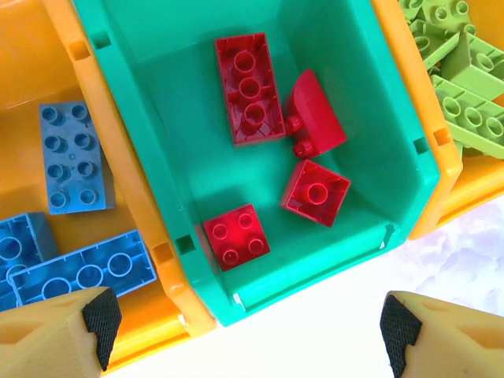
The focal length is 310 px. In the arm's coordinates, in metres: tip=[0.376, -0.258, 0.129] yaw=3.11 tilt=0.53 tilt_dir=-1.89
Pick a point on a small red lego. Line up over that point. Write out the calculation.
Small red lego: at (235, 234)
Where the gripper would land: (224, 257)
Offset right in the picture ~ 0.007 m
Offset up in the picture ~ 0.013 m
Picture right, in the arm's axes = (cos(yaw), sin(yaw)) = (cos(3.11), sin(3.11)) = (-1.000, 0.032)
Picture up, in the arm's axes = (-sin(yaw), cos(yaw)) = (-0.032, -1.000)
Move = offset right * picture right + offset up * picture up = 0.007 * (-1.000, 0.032) + 0.013 * (-0.032, -1.000) = (-0.007, -0.013) m
Goal = tip + move = (0.376, -0.258) + (-0.007, -0.013) = (0.369, -0.271) m
Distance to move = sqrt((-0.007)**2 + (-0.013)**2) = 0.015 m
Lined up before moving (within 0.02 m)? 0.015 < 0.02, so yes
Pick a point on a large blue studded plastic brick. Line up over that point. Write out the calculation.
Large blue studded plastic brick: at (79, 184)
Where the gripper would land: (224, 257)
Offset right in the picture ~ -0.082 m
Offset up in the picture ~ 0.042 m
Picture right, in the arm's axes = (cos(yaw), sin(yaw)) = (cos(3.11), sin(3.11)) = (-1.000, 0.032)
Picture up, in the arm's axes = (-sin(yaw), cos(yaw)) = (-0.032, -1.000)
Move = offset right * picture right + offset up * picture up = -0.082 * (-1.000, 0.032) + 0.042 * (-0.032, -1.000) = (0.081, -0.045) m
Goal = tip + move = (0.376, -0.258) + (0.081, -0.045) = (0.457, -0.303) m
Distance to move = sqrt(0.081**2 + (-0.045)**2) = 0.093 m
Lined up before moving (within 0.02 m)? 0.093 >= 0.02, so no
